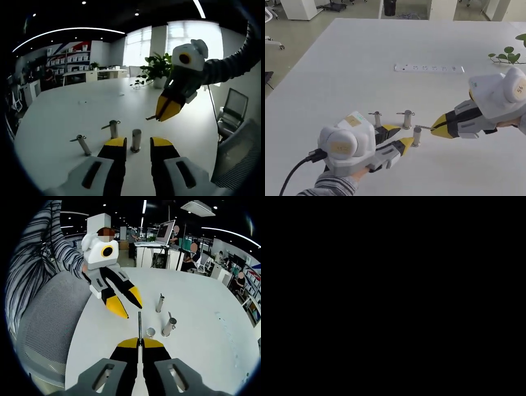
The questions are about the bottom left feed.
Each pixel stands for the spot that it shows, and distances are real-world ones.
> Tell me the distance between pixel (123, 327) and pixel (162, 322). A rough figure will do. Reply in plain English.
Roughly 119mm.
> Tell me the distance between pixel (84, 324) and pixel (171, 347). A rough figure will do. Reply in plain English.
Roughly 267mm.
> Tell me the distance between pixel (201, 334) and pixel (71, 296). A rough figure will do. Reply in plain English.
Roughly 481mm.
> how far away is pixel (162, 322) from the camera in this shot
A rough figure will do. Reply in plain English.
255mm or so.
